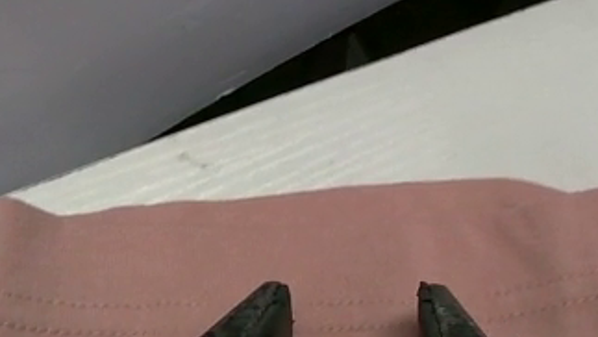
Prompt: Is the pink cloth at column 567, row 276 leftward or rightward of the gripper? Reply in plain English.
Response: For alignment with the pink cloth at column 567, row 276, the direction of travel is right.

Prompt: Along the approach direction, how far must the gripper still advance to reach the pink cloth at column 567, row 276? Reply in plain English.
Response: In the pointing direction, the distance still to close between the jaws and the pink cloth at column 567, row 276 is 0.019 metres.

